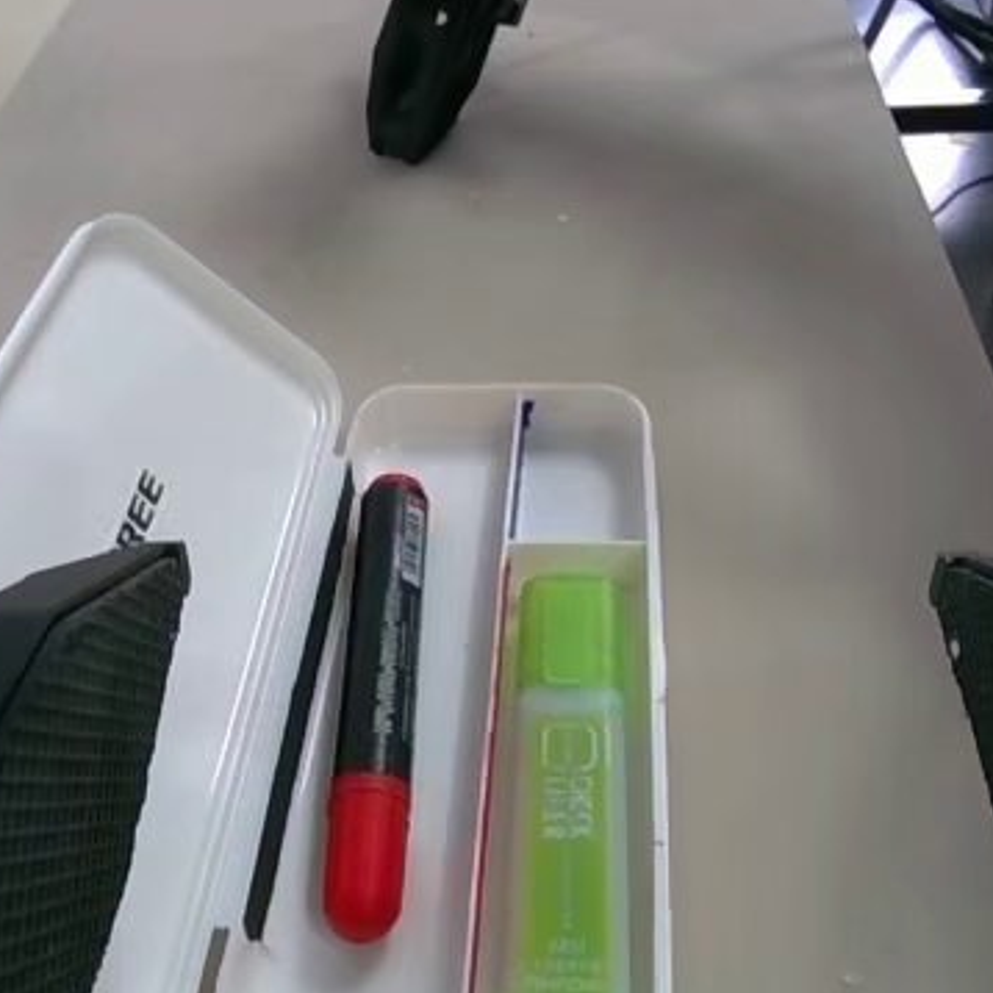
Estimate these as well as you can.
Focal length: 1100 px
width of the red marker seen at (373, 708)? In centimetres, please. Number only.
1.6
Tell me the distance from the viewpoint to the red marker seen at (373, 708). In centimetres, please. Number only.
24.6
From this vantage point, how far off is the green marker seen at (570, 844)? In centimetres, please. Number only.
22.9
